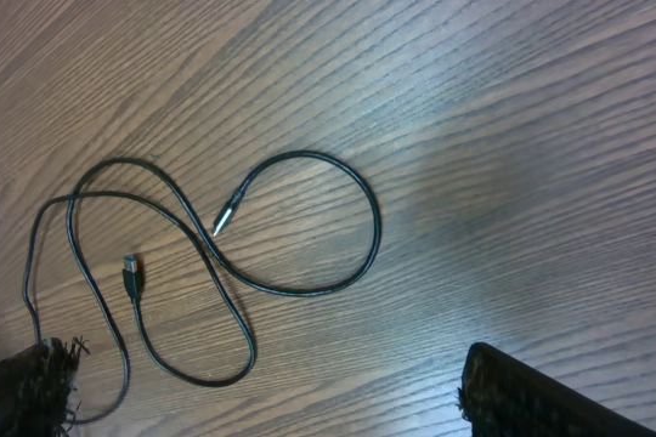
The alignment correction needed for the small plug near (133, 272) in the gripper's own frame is 131 millimeters to the left and 125 millimeters down.
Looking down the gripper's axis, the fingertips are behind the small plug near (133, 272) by 234 millimeters.
